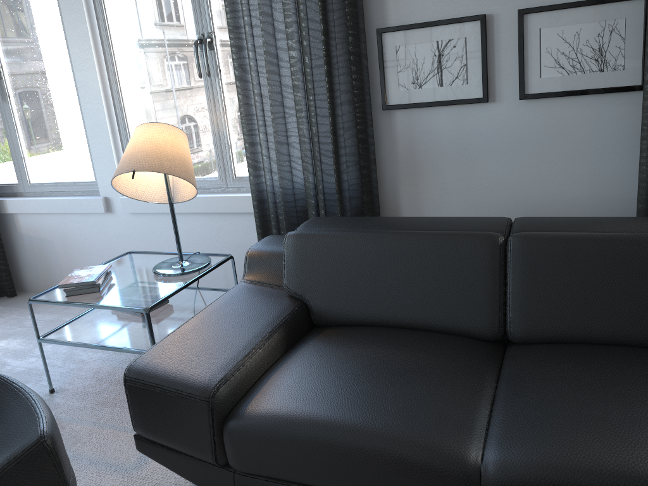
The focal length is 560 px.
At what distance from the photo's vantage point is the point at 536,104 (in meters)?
2.13

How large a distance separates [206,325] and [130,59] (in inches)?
67.4

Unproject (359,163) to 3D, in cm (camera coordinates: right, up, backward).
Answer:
(15, 24, -238)

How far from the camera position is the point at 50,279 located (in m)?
3.43

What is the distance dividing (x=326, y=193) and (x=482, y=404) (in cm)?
127

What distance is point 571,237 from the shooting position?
5.17 ft

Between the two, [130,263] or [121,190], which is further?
[130,263]

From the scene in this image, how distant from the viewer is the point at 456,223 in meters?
1.84

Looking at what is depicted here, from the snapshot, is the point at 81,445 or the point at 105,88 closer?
the point at 81,445

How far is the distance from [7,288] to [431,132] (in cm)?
275

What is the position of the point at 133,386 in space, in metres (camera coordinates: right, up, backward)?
(-0.50, -0.44, -1.48)

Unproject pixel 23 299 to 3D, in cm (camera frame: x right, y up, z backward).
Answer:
(-183, -48, -342)

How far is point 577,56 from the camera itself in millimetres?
2019

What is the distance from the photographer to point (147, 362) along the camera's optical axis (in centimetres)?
152

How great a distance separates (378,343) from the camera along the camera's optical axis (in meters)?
1.65

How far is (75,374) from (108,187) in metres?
1.07

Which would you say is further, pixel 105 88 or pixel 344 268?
pixel 105 88

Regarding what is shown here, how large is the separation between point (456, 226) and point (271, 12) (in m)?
1.20

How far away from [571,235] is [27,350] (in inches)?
97.1

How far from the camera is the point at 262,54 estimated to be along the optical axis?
7.86 ft

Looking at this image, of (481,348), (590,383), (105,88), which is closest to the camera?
(590,383)

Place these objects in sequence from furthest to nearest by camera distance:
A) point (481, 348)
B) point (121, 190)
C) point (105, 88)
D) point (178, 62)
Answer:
1. point (105, 88)
2. point (178, 62)
3. point (121, 190)
4. point (481, 348)

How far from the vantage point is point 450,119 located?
2263 millimetres
